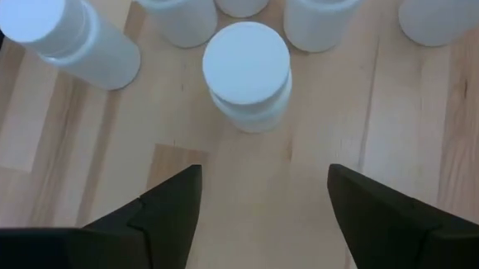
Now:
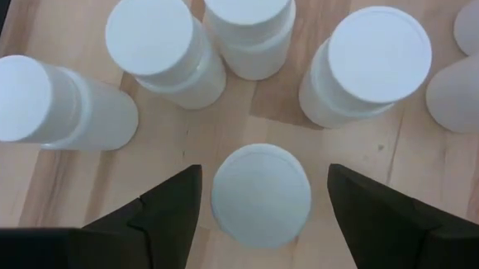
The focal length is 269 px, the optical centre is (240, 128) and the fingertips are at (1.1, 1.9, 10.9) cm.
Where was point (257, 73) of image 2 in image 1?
[244, 7]
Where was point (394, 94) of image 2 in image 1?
out of view
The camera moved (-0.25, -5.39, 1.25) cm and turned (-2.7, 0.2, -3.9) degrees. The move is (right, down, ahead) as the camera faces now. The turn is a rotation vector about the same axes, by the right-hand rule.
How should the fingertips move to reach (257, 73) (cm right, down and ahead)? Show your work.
Same point in image 1: (244, 7)
Lens distortion: small
Without the rotation = (244, 7) rotated by (2.7, -0.2, 3.9) degrees = (252, -8)
Disparity in y = -8 - 73 = -81 px
Pixels from centre = -8 - 128 = -136 px
Depth = (focal length × move down - pixels from centre × move ahead) / disparity = (269 × (-5.39) - (-136) × 1.25) / (-81) = (-1449.91 - (-170)) / (-81) = -1279.91 / (-81) = 15.8 cm
Right of the camera = (x - centre x) × depth / focal length = (257 - 240) × 15.8 / 269 = 1.0 cm
Down from the camera = (y - centre y) × depth / focal length = (73 - 128) × 15.8 / 269 = -3.2 cm
Offset = (right, down, depth) - fingertips = (1.0, -3.2, 15.8) - (1.1, 1.9, 10.9) = (-0.1, -5.1, 4.9) cm
If I closed now, would that point be between the fingertips? no
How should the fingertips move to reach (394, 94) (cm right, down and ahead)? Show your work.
Same point in image 1: out of view, so can't triangulate
Depth by eye ≈ 9.2 cm
Right of the camera = (x - centre x) × depth / focal length = (394 - 240) × 9.2 / 269 = 5.3 cm
Down from the camera = (y - centre y) × depth / focal length = (94 - 128) × 9.2 / 269 = -1.2 cm
Offset = (right, down, depth) - fingertips = (5.3, -1.2, 9.2) - (1.1, 1.9, 10.9) = (4.2, -3.1, -1.7) cm
If I closed now, would that point be between the fingertips? no
